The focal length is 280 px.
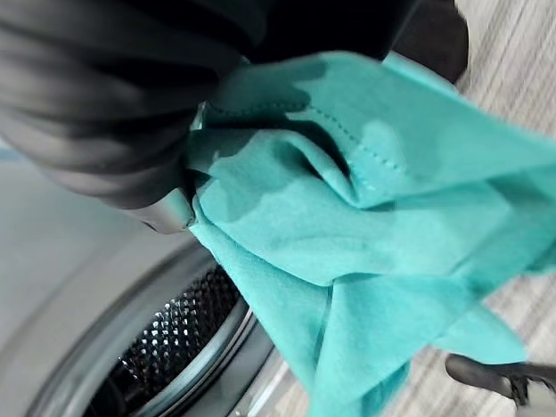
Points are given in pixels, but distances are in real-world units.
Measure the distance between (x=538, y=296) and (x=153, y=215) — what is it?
2.118 feet

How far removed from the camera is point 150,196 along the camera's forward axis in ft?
0.265

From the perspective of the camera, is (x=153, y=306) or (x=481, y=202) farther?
(x=153, y=306)

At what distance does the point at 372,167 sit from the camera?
0.248 feet

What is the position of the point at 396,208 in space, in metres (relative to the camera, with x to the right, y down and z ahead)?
(0.035, 0.000, 0.084)

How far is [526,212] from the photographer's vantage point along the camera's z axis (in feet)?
0.223

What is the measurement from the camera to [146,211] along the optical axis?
0.284ft

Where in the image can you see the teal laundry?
(385, 234)

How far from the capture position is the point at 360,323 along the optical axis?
0.086m

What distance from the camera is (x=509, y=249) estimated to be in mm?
74

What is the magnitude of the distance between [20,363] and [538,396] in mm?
720

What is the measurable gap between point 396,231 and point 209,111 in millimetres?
64

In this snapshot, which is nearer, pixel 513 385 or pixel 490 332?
pixel 490 332

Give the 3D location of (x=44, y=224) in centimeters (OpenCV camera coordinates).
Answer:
(-15.3, 1.1, 17.7)

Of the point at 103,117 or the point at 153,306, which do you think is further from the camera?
the point at 153,306

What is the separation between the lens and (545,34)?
0.459 meters

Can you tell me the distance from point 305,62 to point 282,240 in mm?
49

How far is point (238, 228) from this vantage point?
93mm
